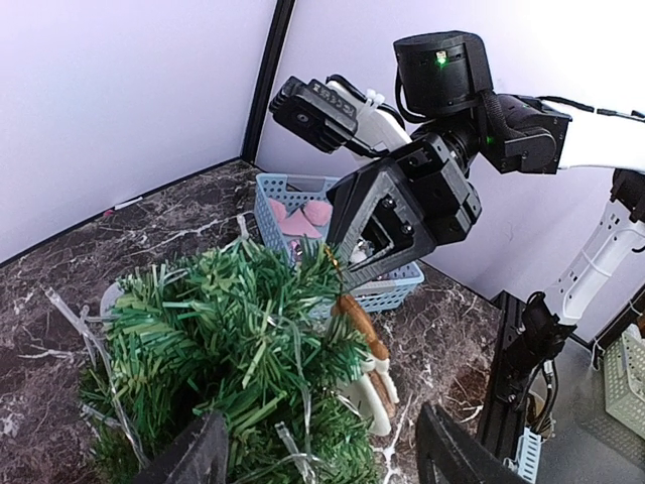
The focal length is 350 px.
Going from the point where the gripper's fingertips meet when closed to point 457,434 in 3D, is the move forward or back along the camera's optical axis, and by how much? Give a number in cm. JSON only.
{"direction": "back", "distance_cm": 2.2}

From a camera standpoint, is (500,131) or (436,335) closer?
(500,131)

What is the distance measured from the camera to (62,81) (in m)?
0.377

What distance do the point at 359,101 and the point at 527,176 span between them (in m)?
0.547

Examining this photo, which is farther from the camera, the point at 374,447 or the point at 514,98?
the point at 374,447

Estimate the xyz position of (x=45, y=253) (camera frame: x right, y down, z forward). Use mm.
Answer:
(-430, 16, 438)

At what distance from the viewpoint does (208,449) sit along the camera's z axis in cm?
7.2

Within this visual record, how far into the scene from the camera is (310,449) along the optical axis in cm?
12.8

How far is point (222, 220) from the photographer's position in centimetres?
62.9

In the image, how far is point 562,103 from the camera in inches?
10.31

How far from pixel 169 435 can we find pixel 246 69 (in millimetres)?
771

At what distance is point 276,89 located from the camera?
31.20 inches

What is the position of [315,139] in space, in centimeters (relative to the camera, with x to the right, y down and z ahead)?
(0.1, -6.8, 22.2)

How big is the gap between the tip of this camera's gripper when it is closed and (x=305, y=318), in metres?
0.075

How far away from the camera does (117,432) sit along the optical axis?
13.2cm

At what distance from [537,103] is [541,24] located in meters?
0.388

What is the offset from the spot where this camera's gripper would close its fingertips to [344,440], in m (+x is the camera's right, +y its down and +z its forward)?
(0.014, 0.053, 0.075)

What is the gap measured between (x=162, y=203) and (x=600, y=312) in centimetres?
97.4

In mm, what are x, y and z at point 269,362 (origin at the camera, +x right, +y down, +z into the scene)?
(-16, 44, 121)

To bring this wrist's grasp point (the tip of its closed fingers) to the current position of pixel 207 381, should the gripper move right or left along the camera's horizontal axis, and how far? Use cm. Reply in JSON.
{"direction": "left", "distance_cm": 5.2}

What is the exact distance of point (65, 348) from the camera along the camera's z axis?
343 millimetres

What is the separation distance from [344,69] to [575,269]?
1.960 ft

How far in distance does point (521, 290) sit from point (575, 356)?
204mm

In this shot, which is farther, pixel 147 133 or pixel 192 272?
pixel 147 133

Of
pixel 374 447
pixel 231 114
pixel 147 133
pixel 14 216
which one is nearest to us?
pixel 374 447

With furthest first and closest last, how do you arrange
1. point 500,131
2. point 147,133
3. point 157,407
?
point 147,133 → point 500,131 → point 157,407

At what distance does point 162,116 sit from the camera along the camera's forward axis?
0.595 metres
